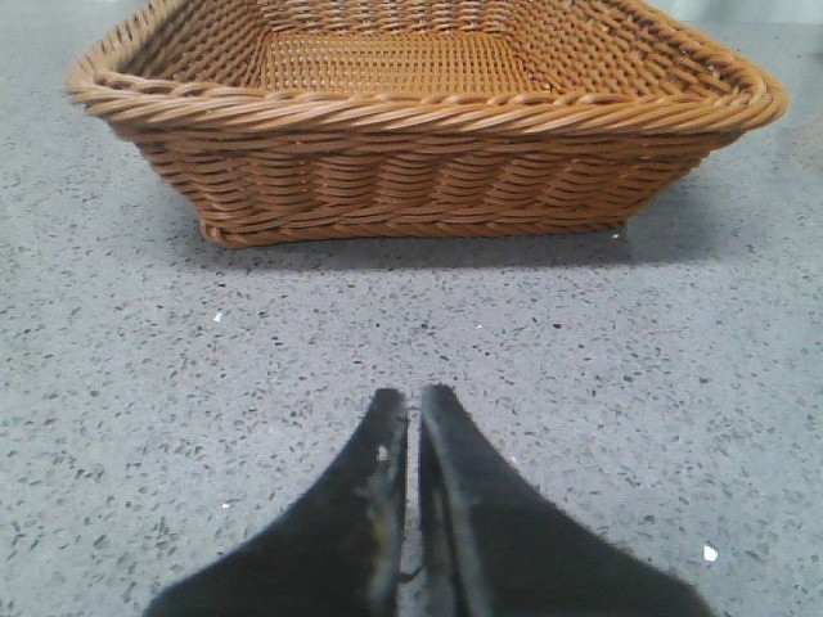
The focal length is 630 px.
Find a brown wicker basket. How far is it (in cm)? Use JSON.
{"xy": [425, 121], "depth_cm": 19.1}
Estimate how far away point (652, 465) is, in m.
0.167
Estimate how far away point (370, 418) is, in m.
0.096
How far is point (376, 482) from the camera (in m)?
0.078
